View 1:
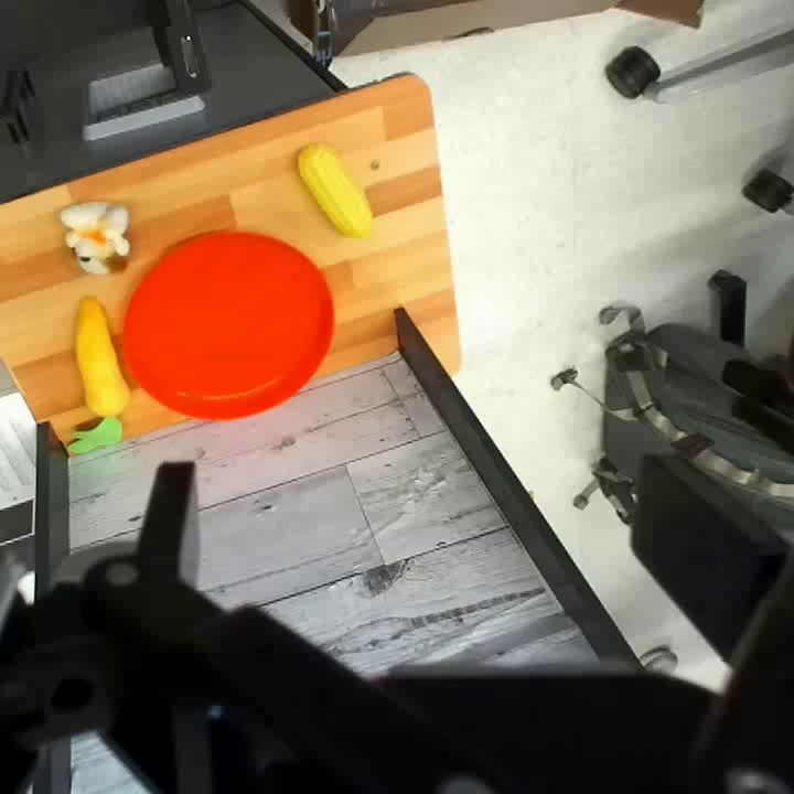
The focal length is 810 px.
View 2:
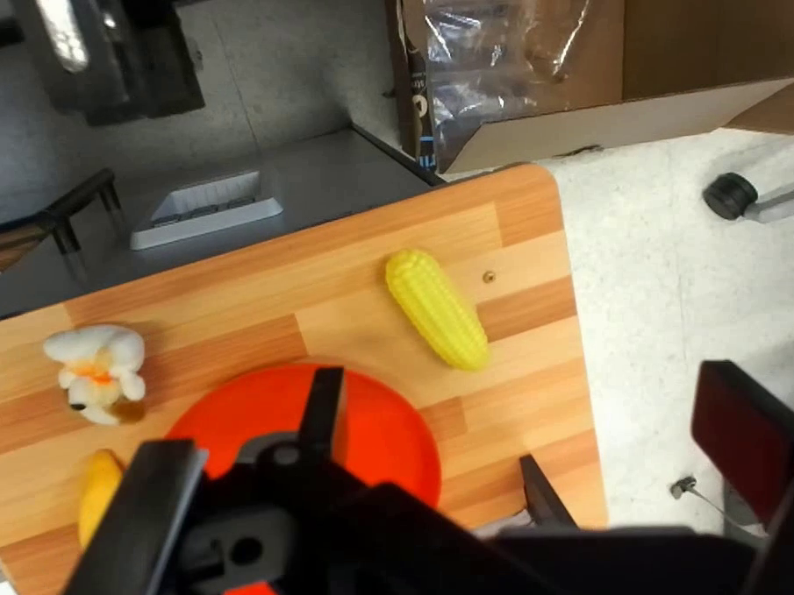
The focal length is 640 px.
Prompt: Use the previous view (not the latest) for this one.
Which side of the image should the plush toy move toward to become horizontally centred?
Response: right

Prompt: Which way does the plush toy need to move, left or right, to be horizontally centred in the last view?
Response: right

